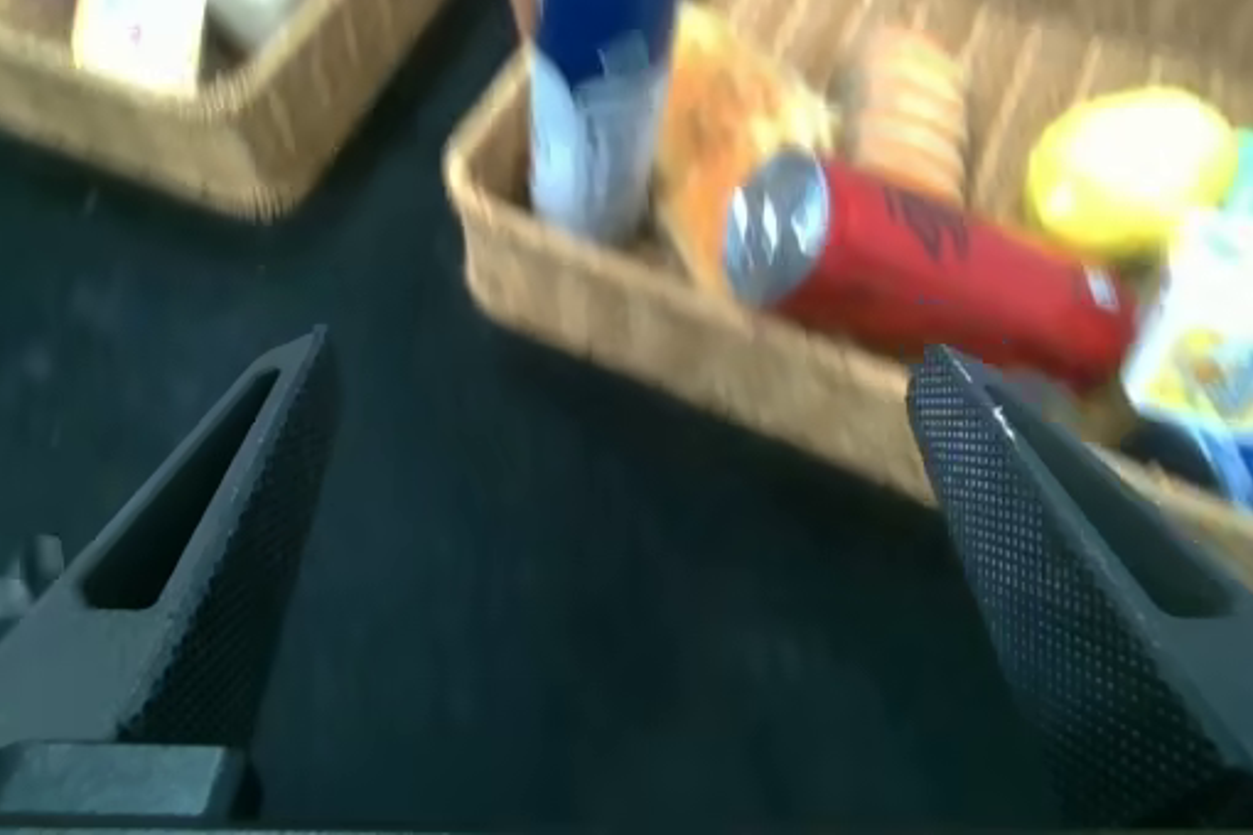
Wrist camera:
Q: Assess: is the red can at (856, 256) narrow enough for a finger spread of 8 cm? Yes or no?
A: yes
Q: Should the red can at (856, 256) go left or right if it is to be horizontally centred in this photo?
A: left
